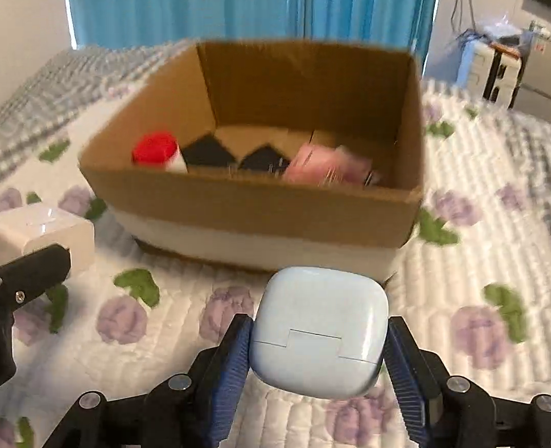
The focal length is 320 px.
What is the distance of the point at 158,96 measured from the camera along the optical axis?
0.249 meters

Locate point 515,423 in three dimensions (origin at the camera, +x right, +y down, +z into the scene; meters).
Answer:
(0.058, 0.050, 0.050)

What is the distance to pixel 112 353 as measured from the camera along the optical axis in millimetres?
202

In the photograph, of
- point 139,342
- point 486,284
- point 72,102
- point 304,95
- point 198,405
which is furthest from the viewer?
point 72,102

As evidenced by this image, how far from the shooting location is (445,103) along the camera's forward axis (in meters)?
0.349

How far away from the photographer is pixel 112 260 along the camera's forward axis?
25.1cm

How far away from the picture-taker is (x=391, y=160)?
0.291 metres

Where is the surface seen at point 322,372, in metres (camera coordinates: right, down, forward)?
(0.014, 0.047, 0.092)

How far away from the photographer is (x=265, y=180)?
148mm

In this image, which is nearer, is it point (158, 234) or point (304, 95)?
point (158, 234)

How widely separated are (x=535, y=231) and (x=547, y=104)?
1.539 meters

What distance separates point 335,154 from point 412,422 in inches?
8.83

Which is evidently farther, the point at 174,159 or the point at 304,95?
the point at 304,95

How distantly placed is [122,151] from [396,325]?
223 millimetres

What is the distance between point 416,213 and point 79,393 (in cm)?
25.1

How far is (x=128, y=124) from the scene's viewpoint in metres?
0.224

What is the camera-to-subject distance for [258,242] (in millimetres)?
190

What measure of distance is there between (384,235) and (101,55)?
855 millimetres

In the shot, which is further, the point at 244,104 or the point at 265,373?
the point at 244,104

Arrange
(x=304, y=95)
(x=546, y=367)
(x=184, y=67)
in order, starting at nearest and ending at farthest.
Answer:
1. (x=546, y=367)
2. (x=184, y=67)
3. (x=304, y=95)

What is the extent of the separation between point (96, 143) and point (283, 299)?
17.9 cm

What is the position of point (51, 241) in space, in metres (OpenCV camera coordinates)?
(-0.103, 0.006, 0.118)

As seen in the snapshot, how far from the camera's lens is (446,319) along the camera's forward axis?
182mm
